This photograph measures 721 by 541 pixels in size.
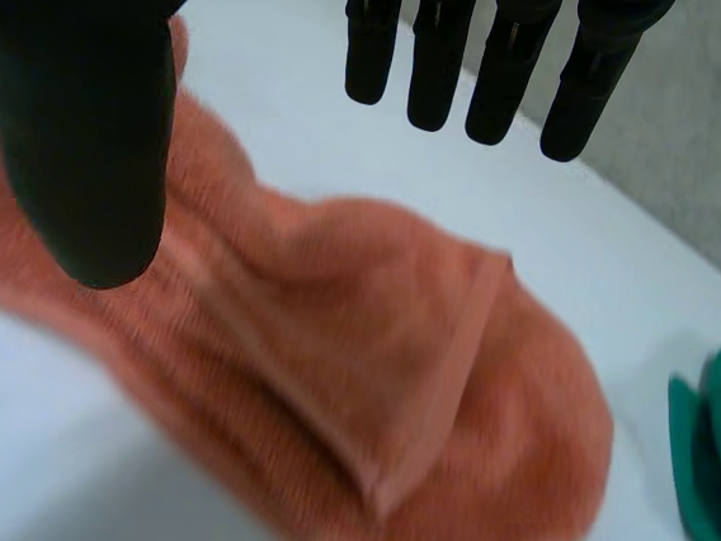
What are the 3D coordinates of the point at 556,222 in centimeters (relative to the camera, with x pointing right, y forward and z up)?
(18.1, 46.1, 4.4)

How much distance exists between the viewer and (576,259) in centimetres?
42.9

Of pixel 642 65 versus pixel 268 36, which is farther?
pixel 642 65

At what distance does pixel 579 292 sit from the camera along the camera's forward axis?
0.394m

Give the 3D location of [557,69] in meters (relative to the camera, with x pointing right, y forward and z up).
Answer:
(0.242, 0.605, 0.247)

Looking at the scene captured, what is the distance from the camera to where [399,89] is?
498 mm

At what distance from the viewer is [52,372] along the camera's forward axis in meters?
0.183

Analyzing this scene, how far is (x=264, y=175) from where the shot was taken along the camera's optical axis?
31.0 centimetres

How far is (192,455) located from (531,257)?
29.9 cm

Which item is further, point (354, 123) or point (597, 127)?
point (597, 127)

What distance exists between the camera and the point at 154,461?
0.180 m

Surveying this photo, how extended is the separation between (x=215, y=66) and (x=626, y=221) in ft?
1.497

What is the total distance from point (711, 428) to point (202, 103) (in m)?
0.399

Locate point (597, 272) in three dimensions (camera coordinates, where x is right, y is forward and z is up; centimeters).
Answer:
(20.5, 43.2, -0.2)

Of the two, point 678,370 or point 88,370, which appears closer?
point 88,370

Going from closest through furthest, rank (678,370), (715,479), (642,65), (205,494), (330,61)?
(205,494)
(715,479)
(678,370)
(330,61)
(642,65)

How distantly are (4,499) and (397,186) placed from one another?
0.292 m

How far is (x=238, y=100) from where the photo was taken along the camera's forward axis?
35.2 cm

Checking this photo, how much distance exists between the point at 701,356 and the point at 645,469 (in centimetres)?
17.7

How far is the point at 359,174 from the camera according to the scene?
36.0 centimetres

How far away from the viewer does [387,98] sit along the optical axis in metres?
0.469

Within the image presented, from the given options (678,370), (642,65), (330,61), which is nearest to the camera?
(678,370)

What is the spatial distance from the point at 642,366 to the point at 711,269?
306mm
